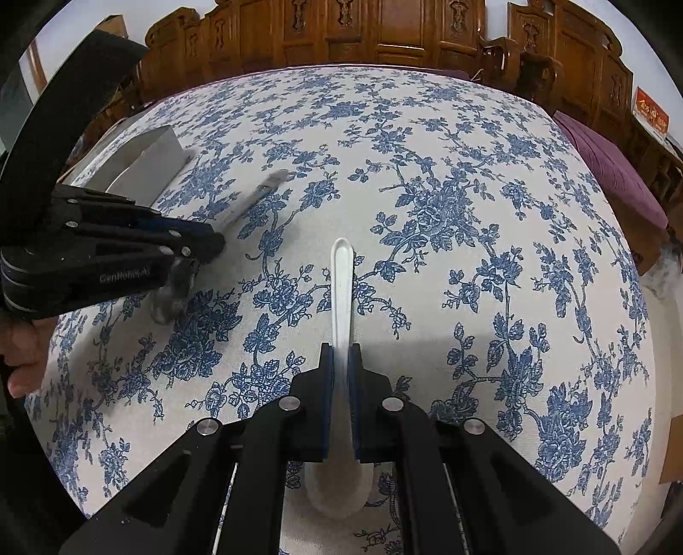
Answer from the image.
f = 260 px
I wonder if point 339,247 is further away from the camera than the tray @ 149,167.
No
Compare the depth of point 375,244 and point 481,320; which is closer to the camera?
Point 481,320
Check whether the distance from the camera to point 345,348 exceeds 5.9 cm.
Yes
